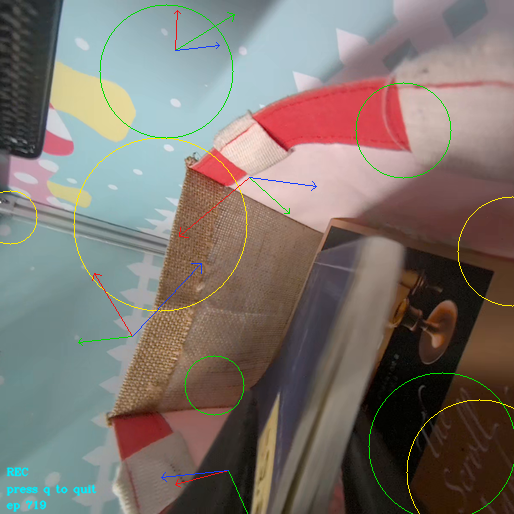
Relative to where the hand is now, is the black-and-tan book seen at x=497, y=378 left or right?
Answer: right
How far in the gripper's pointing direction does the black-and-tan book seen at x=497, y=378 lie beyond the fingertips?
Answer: 4.3 centimetres
